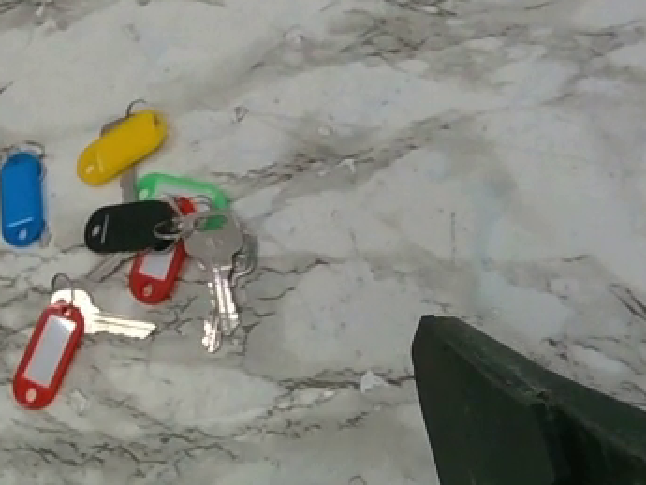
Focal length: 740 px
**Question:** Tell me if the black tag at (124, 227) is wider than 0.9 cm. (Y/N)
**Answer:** Y

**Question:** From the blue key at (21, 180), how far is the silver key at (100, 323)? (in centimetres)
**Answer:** 8.5 cm

